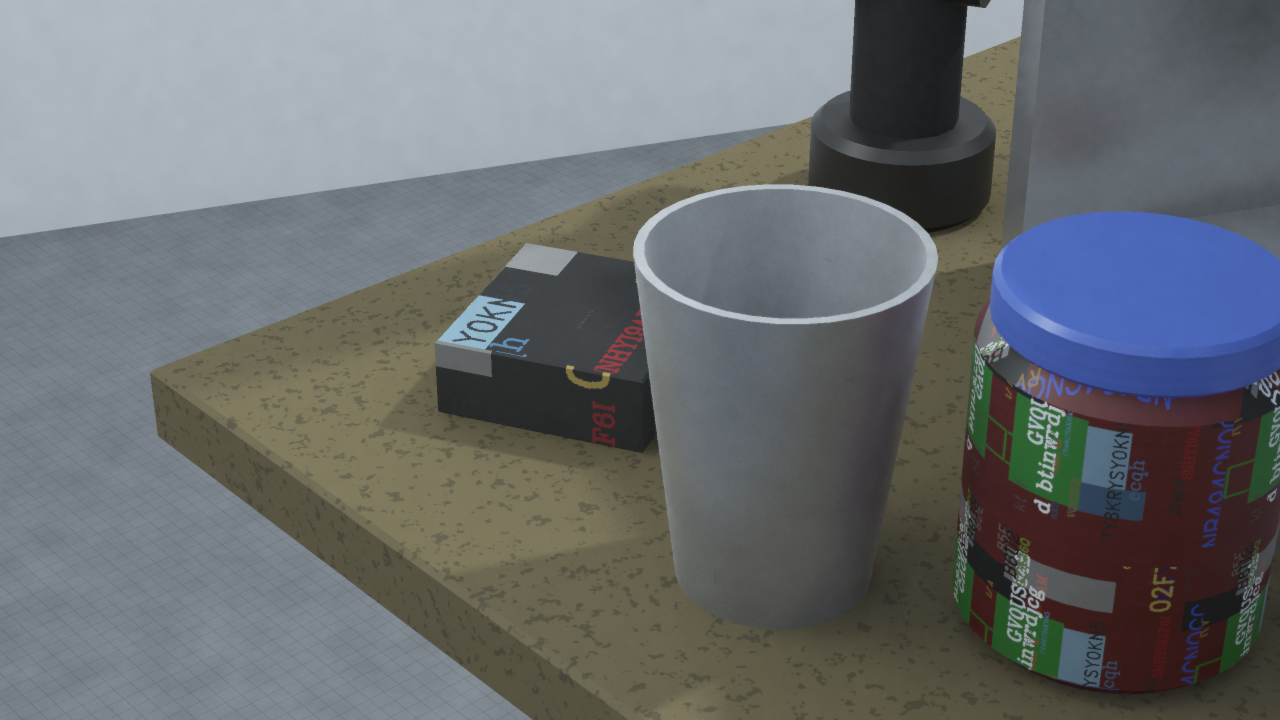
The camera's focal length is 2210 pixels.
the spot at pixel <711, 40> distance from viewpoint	3.14 m
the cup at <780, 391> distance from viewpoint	0.59 m
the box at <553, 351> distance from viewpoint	0.72 m
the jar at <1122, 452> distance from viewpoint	0.57 m
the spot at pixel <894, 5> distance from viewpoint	0.82 m
